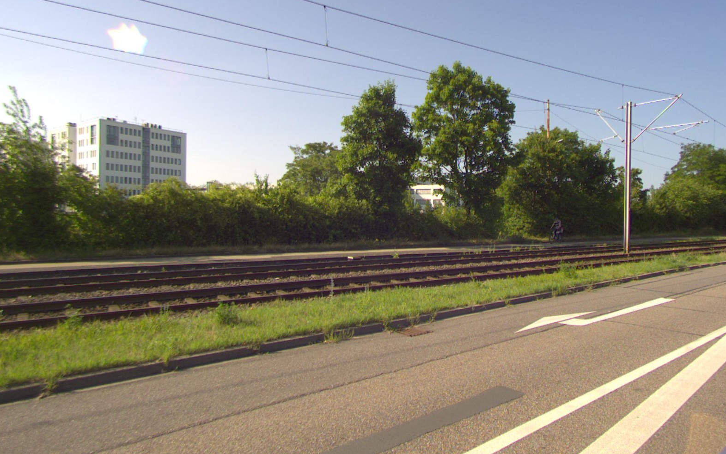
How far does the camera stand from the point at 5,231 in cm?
1699

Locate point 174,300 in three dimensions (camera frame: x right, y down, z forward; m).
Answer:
(-3.78, 1.41, 9.34)

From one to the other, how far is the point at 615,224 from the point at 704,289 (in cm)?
3617

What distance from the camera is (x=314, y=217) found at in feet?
79.5

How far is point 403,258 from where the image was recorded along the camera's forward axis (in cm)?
1743

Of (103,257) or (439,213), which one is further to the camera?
(439,213)

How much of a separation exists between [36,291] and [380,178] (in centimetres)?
1865

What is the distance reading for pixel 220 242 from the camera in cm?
2173

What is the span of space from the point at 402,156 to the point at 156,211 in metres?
14.1

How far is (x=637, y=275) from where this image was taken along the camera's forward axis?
12.2 meters

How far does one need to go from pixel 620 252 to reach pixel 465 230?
33.6 feet

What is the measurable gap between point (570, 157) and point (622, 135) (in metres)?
13.6

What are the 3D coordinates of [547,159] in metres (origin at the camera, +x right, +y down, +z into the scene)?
(14.77, -5.16, 36.15)

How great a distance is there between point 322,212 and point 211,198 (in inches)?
237

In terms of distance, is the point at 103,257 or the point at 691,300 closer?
the point at 691,300

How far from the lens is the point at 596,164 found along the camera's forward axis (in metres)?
39.8

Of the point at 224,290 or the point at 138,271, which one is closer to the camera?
the point at 224,290

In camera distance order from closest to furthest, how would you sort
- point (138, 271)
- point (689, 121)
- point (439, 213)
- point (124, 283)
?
point (124, 283)
point (138, 271)
point (689, 121)
point (439, 213)

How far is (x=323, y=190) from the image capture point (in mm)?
27875

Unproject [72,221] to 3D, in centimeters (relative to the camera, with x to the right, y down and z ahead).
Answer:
(-1250, -25, 2008)

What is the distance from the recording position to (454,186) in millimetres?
30366

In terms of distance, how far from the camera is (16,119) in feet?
54.8

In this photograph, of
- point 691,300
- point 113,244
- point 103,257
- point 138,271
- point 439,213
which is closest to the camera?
point 691,300
